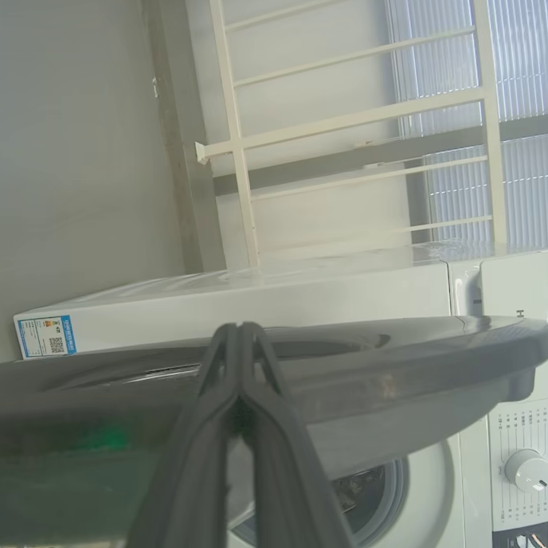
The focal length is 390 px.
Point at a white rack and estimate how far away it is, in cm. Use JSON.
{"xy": [482, 95], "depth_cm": 93.4}
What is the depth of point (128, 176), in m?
0.973
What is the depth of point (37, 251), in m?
0.694
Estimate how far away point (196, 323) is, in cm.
53.7
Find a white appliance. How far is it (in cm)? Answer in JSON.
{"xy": [460, 501], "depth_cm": 50.7}
